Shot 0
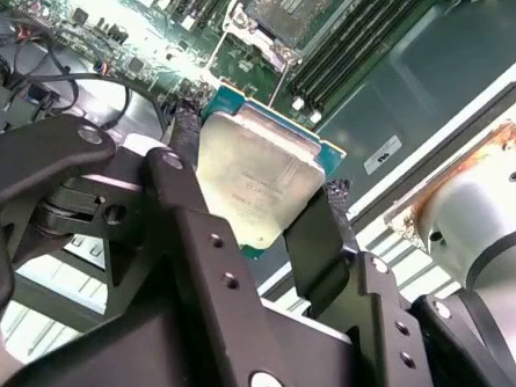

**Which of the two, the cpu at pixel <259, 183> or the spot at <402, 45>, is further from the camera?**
The spot at <402, 45>.

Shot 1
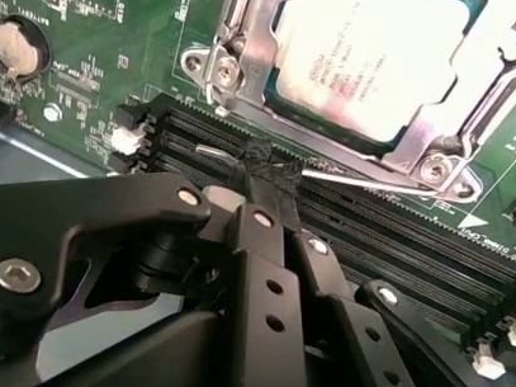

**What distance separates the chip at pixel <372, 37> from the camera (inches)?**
5.3 inches.

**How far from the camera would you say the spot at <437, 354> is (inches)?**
4.1 inches.

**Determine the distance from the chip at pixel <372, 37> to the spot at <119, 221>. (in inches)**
3.3 inches.

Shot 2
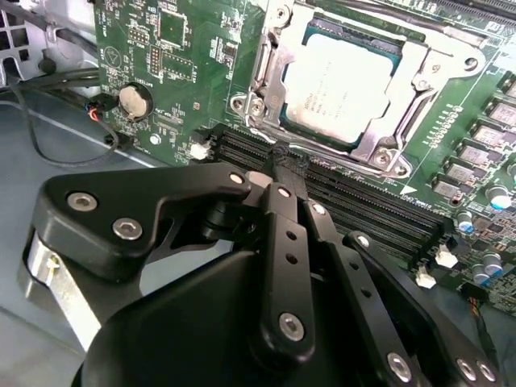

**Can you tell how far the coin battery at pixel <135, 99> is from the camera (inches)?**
7.7 inches.

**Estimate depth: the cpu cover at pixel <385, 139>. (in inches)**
6.1 inches.

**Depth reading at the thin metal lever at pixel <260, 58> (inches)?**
6.1 inches.

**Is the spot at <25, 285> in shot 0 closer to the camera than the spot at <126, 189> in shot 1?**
No.

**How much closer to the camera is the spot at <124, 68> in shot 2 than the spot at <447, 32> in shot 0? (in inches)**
6.1 inches.

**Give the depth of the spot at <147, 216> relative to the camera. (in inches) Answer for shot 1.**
3.9 inches.

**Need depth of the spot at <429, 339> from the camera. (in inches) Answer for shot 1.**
4.3 inches.

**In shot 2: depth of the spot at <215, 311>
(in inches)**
2.6 inches.

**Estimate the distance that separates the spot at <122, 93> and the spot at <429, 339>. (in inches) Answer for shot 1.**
5.2 inches.

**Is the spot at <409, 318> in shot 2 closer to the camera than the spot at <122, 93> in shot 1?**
Yes.

